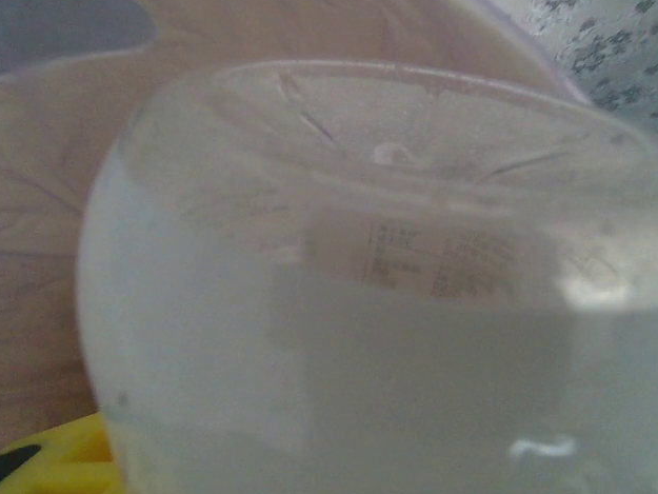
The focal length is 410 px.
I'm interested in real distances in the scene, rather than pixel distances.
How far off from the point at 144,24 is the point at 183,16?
12mm

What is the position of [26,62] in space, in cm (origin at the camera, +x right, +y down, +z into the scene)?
(-9.8, -6.0, 13.4)

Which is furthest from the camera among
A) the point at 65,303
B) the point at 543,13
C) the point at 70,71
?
the point at 543,13

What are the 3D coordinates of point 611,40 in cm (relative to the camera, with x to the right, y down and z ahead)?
(21.4, -15.7, 30.7)

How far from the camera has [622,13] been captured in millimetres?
282

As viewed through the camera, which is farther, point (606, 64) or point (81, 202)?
point (606, 64)

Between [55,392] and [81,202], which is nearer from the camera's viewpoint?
[81,202]

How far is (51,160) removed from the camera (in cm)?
17.5

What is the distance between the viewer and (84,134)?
170mm

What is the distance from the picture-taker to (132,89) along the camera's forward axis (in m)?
0.155

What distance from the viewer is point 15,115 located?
0.150 meters

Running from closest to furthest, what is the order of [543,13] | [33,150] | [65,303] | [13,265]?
[33,150] → [13,265] → [65,303] → [543,13]

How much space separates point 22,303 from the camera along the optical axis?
0.221 meters

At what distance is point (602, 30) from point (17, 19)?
1.162 feet

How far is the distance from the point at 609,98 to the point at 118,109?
1.365ft

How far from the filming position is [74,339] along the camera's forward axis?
0.263 metres

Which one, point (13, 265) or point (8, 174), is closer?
point (8, 174)

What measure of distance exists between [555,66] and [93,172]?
35.1cm

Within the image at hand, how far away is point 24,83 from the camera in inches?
5.56

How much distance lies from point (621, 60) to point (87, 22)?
1.252ft

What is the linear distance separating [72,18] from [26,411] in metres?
0.215

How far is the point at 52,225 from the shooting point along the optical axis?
8.06 inches

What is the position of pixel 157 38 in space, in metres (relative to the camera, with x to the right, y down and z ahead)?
(-0.056, -0.068, 0.134)
